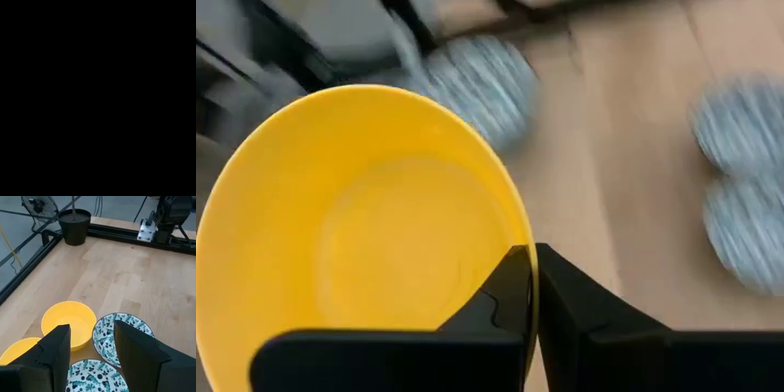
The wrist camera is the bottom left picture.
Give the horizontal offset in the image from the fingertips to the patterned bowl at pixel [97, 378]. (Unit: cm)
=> Right 3 cm.
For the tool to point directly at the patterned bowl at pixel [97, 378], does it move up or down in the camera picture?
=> Down.
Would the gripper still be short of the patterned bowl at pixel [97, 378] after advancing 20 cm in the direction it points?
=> Nope.
